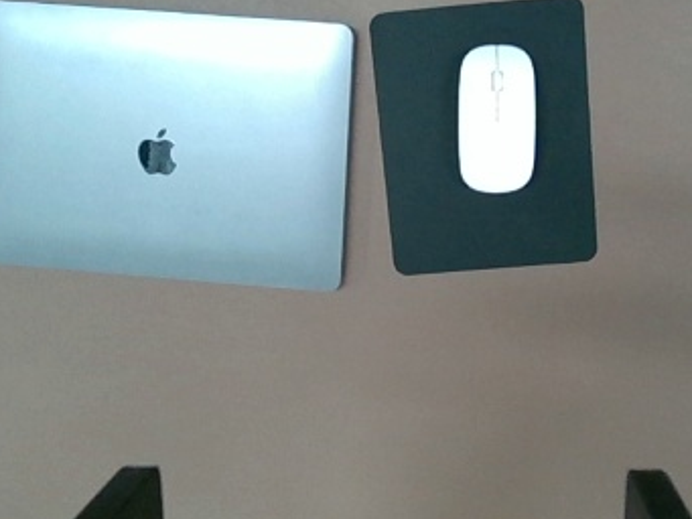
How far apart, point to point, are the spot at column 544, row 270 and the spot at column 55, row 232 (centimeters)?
39.8 cm
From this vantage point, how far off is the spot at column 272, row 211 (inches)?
25.1 in
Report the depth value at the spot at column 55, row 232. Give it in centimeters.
67.0 cm
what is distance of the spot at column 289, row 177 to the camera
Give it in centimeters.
62.7 cm
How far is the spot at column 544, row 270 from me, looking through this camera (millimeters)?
624 mm
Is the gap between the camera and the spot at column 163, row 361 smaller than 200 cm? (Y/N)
Y
